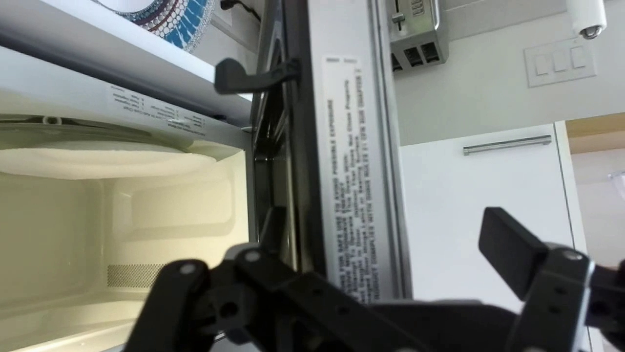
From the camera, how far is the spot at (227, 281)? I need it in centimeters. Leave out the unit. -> 11.1
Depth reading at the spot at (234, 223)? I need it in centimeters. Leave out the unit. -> 48.8
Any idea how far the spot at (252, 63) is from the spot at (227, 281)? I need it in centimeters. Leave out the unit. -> 111.2
